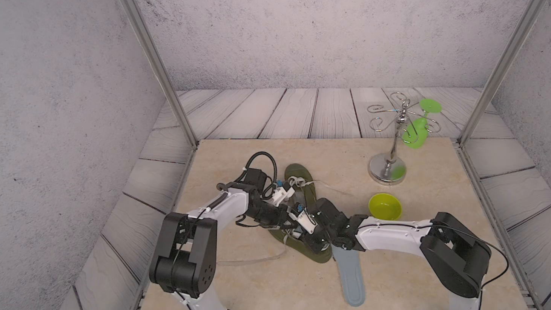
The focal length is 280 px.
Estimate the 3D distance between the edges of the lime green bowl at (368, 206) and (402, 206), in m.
0.114
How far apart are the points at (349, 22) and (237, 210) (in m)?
0.672
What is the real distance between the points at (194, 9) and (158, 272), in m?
0.762
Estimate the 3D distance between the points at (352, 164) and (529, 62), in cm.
66.5
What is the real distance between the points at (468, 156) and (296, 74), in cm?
81.6
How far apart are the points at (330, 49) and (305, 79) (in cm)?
14.4
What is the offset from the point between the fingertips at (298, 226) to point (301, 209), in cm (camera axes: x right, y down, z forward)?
1.4, -6.8, -8.2
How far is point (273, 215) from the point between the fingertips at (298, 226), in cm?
11.0
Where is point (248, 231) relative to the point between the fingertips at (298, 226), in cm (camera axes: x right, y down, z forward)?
-17.3, 3.6, 8.5
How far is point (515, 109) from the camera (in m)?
0.956
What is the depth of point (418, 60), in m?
0.992
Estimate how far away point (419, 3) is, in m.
0.855
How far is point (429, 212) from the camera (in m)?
1.005
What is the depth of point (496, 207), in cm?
105.9
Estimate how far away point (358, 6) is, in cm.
86.5
